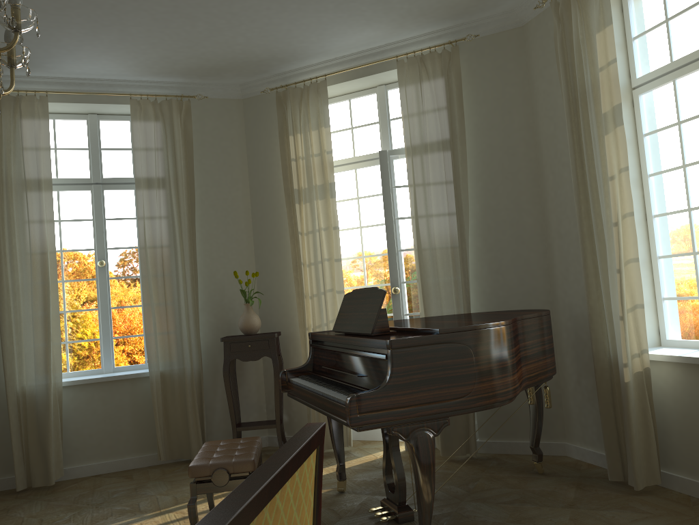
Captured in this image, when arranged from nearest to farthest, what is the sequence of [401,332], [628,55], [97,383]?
[401,332] → [628,55] → [97,383]

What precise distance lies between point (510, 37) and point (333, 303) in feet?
9.00

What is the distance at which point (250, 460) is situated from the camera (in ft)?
10.8

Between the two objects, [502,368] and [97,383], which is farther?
[97,383]

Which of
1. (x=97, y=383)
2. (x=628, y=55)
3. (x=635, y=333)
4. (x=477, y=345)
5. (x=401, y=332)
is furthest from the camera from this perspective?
(x=97, y=383)

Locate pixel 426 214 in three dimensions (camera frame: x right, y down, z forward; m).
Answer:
(0.66, -0.40, 5.12)

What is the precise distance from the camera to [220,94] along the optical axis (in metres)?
6.08

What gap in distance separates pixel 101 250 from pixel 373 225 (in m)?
2.65

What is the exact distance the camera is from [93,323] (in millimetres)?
5823

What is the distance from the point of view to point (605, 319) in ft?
13.5

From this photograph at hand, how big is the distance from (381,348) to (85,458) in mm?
3625

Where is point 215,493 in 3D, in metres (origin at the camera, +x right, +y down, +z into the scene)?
(-1.01, 1.74, 4.57)

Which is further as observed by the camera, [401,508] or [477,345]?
[401,508]

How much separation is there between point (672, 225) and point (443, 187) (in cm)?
176

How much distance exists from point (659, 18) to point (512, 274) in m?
2.11

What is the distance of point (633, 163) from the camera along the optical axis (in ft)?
14.1

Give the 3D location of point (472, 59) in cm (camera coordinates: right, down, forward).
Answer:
(105, -173, 517)

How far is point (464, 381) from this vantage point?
3160 millimetres

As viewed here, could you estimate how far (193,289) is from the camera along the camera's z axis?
18.8ft

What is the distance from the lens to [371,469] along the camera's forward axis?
4.87m

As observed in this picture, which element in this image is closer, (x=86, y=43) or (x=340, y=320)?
(x=340, y=320)

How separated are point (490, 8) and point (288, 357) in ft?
11.8

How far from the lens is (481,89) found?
5.13m
